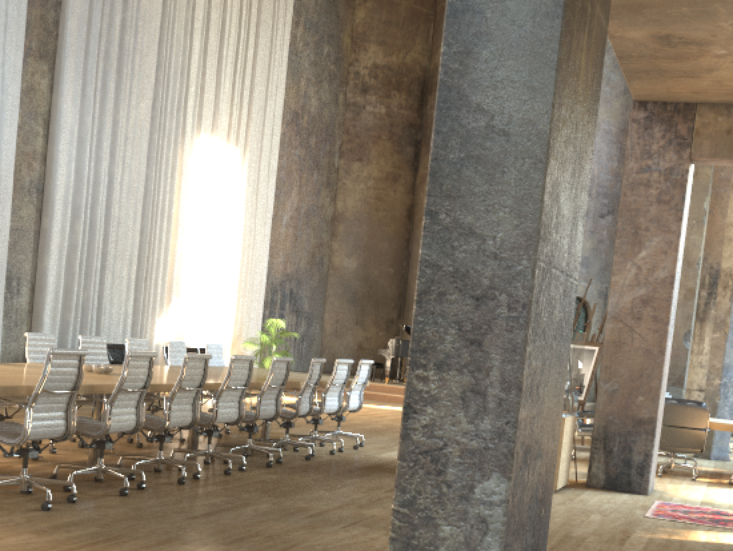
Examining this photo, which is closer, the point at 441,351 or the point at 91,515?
the point at 441,351

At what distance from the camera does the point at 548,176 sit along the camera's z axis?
441 cm

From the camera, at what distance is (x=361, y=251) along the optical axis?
90.4 feet

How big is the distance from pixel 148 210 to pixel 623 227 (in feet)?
29.7

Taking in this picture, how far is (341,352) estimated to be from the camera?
27.3m

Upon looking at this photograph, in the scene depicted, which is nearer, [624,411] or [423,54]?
[624,411]

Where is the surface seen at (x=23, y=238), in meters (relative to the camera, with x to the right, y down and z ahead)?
(-4.63, -0.49, 15.85)

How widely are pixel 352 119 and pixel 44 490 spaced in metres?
21.0

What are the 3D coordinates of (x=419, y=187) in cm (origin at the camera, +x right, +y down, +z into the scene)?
(122, -201, 2800)

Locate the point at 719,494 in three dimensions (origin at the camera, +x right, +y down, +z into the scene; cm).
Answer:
(376, 233, 1242)

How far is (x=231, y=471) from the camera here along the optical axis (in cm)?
979

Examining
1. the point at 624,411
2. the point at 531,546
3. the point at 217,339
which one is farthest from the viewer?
the point at 217,339

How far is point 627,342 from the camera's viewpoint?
11.8 meters

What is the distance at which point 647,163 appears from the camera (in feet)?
38.9

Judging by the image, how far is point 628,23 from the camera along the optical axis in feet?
30.5

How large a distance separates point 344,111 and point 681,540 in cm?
1983

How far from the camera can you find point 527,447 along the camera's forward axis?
4.56 meters

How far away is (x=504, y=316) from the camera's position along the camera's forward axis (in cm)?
437

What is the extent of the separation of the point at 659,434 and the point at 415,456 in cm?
818

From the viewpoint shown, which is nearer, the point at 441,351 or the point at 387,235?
the point at 441,351

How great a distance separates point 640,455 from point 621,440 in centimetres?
23

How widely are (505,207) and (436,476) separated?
1.03 m

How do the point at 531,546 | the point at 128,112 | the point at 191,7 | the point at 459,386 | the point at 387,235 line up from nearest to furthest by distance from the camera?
the point at 459,386, the point at 531,546, the point at 128,112, the point at 191,7, the point at 387,235
